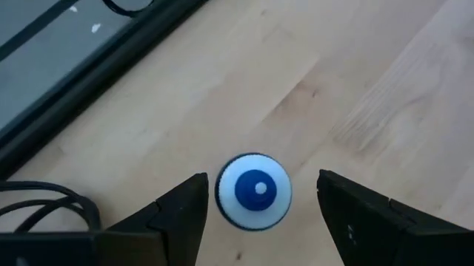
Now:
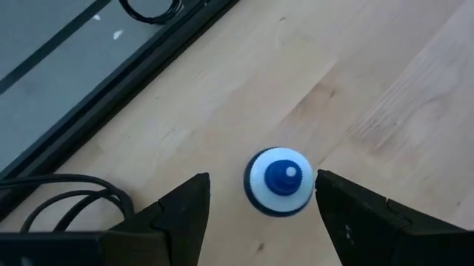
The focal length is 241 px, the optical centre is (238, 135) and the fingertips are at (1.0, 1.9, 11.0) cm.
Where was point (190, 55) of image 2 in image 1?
[165, 50]
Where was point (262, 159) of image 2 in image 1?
[233, 168]
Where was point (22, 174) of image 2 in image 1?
out of view
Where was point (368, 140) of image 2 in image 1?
[351, 142]
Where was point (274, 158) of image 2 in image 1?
[245, 168]
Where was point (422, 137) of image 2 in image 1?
[405, 138]
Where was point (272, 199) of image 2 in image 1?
[244, 214]
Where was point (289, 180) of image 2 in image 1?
[259, 197]
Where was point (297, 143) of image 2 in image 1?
[276, 146]
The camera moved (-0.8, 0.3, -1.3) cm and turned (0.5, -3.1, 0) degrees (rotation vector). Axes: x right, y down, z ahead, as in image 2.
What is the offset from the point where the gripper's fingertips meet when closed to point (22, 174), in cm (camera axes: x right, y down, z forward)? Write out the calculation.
Match in image 1: out of view, so can't triangulate
Depth ≈ 18.6 cm
Right of the camera ≈ -17.0 cm
Down from the camera ≈ 3.1 cm
From the fingertips = (right, down, depth) − fingertips = (-17.0, 3.1, 18.6) − (1.0, 1.9, 11.0) = (-18.0, 1.2, 7.6) cm
Between the fingers? no
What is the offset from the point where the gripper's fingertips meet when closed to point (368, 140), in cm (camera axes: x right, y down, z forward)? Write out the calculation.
Match in image 1: (351, 142)
Lens distortion: small
Without the rotation = (351, 142) rotated by (-0.5, 3.1, 0) degrees = (367, 144)
Parallax in y = 144 − 140 = 4 px, too small to triangulate
Depth ≈ 19.1 cm
Right of the camera = (x − centre x) × depth / focal length = (368 − 238) × 19.1 / 241 = 10.3 cm
Down from the camera = (y − centre y) × depth / focal length = (140 − 135) × 19.1 / 241 = 0.4 cm
From the fingertips = (right, down, depth) − fingertips = (10.3, 0.4, 19.1) − (1.0, 1.9, 11.0) = (9.3, -1.5, 8.1) cm
Between the fingers? no
